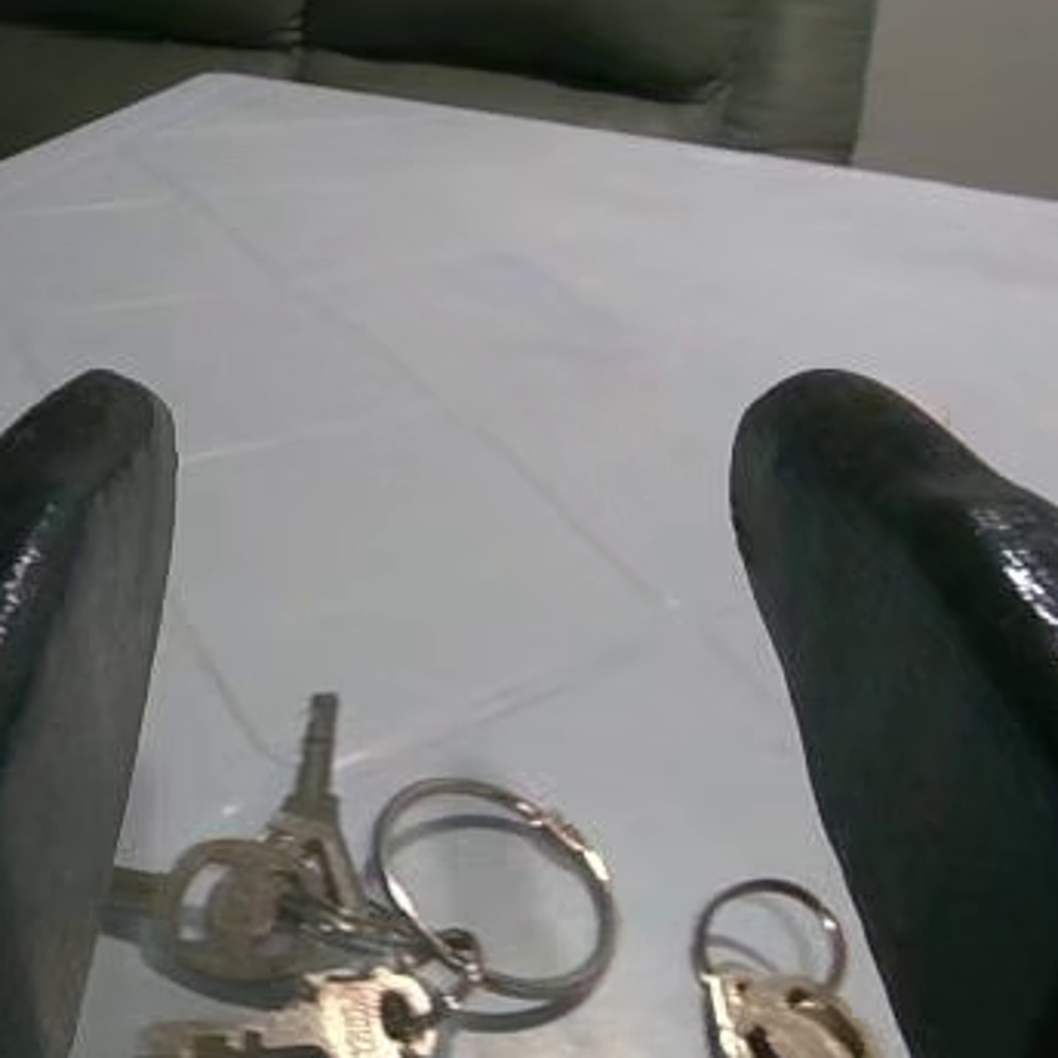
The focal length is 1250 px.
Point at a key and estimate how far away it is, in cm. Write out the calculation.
Location: (370, 1031)
Endpoints: (141, 1051), (431, 1019)
Span in pixels = √((431 − 141)² + (1051 − 1019)²) = 292 px
Physical span ≈ 4.1 cm
Distance = focal length × physical span ÷ span in pixels = 1250 × 4.1 ÷ 292 = 17.6 cm
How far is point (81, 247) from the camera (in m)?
0.475
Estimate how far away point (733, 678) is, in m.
0.267
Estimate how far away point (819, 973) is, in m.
0.196
